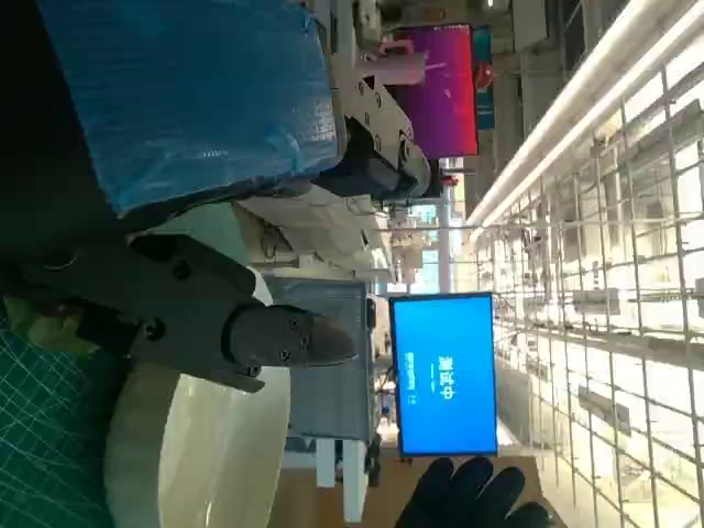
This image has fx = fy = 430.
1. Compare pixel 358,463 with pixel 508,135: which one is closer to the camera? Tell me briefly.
Pretty sure it's pixel 358,463.
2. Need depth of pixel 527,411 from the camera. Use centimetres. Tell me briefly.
I'd say 535 centimeters.
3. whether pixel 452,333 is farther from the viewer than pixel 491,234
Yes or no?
no
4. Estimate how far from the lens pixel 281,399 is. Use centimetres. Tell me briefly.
Roughly 46 centimeters.
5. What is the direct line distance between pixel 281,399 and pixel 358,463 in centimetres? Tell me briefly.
The distance is about 93 centimeters.
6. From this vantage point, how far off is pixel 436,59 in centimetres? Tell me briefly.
Pixel 436,59 sits about 180 centimeters away.
